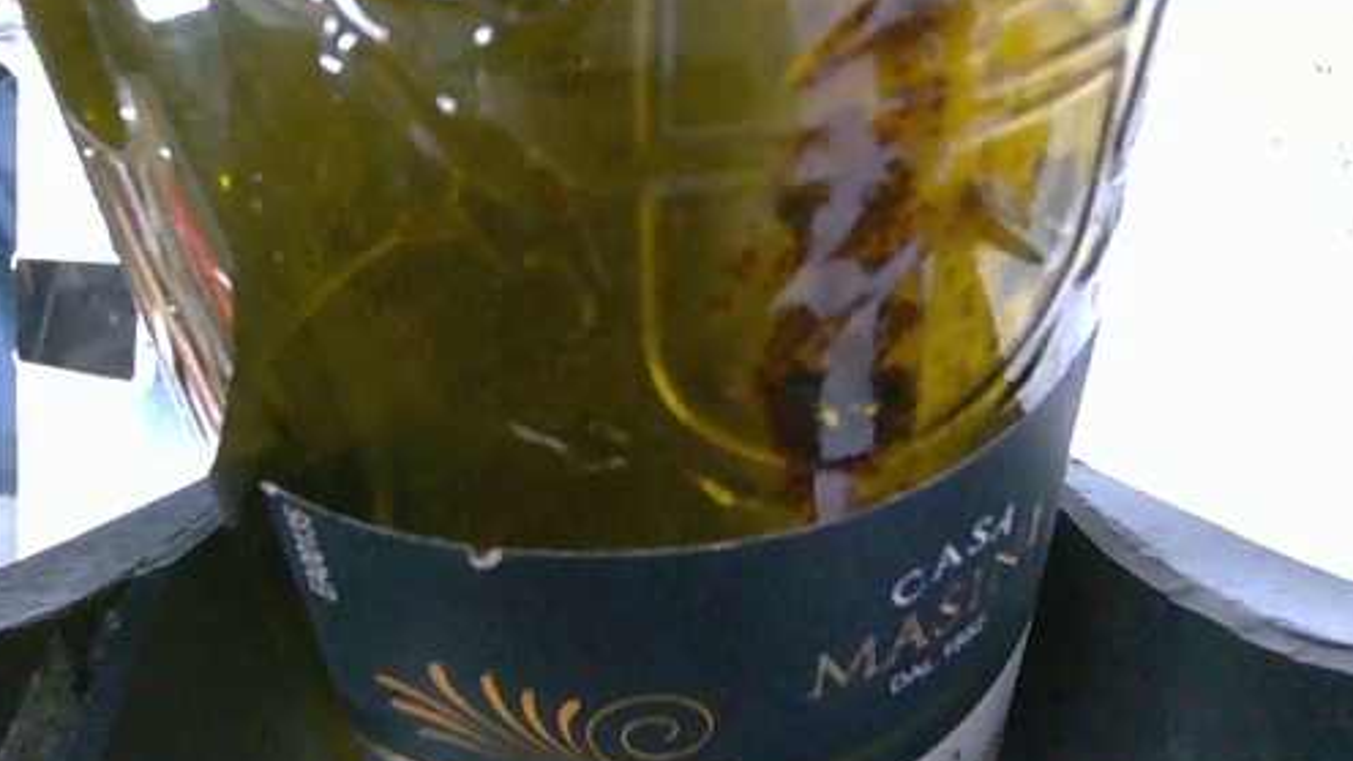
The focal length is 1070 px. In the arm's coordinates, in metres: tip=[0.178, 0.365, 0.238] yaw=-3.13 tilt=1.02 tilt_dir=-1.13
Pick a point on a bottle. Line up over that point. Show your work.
Bottle: at (560, 325)
Spot straight below the gripper: (1060, 351)
Gap right in the picture: about 0.048 m (as if seen from straight overhead; perspective puts the point's pixel left of the landing spot)
Gap up in the picture: about 0.015 m
Picture right, in the arm's axes = (cos(yaw), sin(yaw)) = (cos(-3.13), sin(-3.13)) = (-1.000, -0.012)
Picture up, in the arm's axes = (-sin(yaw), cos(yaw)) = (0.012, -1.000)
Move = gap right * picture right + gap up * picture up = 0.048 * (-1.000, -0.012) + 0.015 * (0.012, -1.000) = (-0.048, -0.016) m
Goal = tip + move = (0.178, 0.365) + (-0.048, -0.016) = (0.130, 0.349) m
Distance to move = sqrt((-0.048)^2 + (-0.016)^2) = 0.051 m
Lined up before moving (within 0.02 m)? 0.051 >= 0.02, so no
